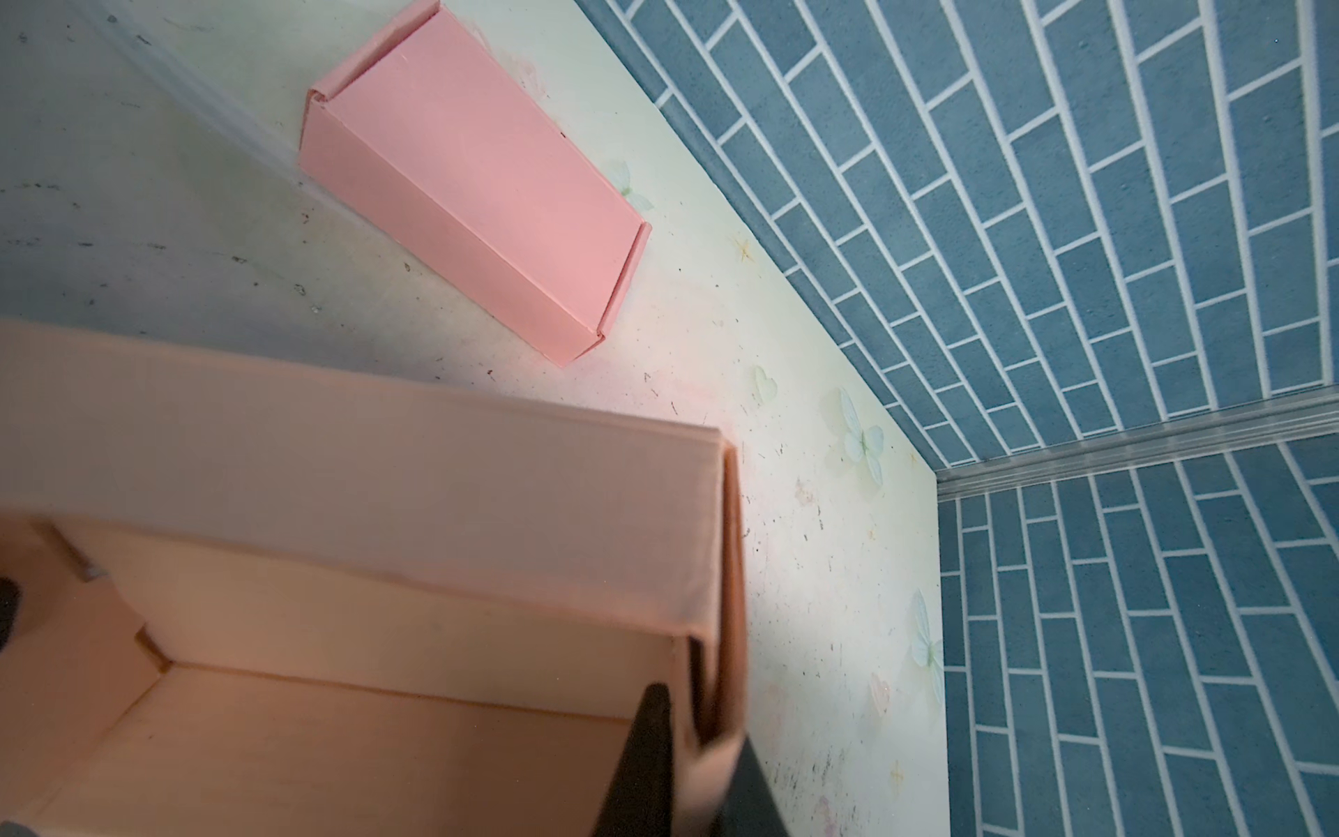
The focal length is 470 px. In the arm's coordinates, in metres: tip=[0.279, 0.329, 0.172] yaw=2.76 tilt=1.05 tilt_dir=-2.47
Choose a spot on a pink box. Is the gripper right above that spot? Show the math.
Pink box: pixel (472, 190)
Going straight down, the gripper lands at: (435, 674)
Error right in the picture ≈ -0.032 m, ignoring height (the point only appears right of the landing spot because of the viewpoint)
Error up in the picture ≈ 0.203 m
Picture right, in the arm's axes = (cos(yaw), sin(yaw)) = (cos(2.76), sin(2.76)) = (-0.928, 0.372)
Picture up, in the arm's axes = (-sin(yaw), cos(yaw)) = (-0.372, -0.928)
Move = error right · picture right + error up · picture up = -0.032 · (-0.928, 0.372) + 0.203 · (-0.372, -0.928) = (-0.046, -0.200) m
Target = tip + move = (0.279, 0.329) + (-0.046, -0.200) = (0.233, 0.129) m
Distance to move = √((-0.046)² + (-0.200)²) = 0.205 m
Lined up (within 0.02 m)? 0.205 ≥ 0.02, so no
